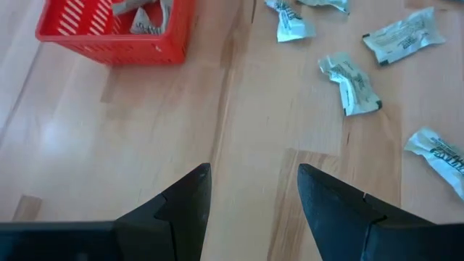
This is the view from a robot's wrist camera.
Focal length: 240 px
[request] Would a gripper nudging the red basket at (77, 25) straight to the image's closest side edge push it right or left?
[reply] left
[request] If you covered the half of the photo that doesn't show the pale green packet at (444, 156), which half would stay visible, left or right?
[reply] right
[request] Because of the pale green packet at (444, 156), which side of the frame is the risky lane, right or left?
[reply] right
